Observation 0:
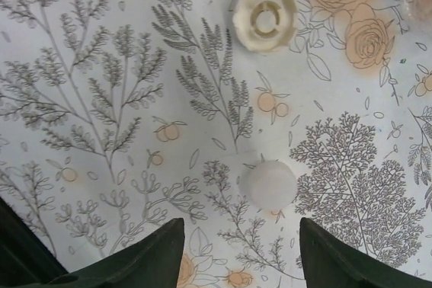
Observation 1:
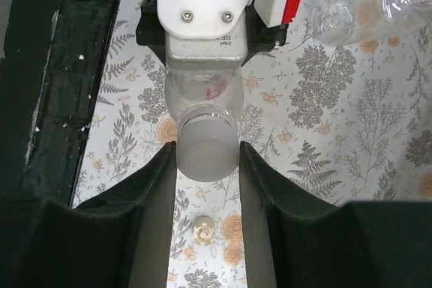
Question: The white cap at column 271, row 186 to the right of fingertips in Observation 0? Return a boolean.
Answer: True

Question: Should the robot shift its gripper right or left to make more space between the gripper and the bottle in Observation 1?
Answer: left

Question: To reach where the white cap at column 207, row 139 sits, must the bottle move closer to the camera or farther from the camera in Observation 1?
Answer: closer

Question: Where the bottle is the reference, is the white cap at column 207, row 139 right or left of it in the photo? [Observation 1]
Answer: left

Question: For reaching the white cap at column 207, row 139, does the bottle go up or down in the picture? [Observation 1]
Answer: down

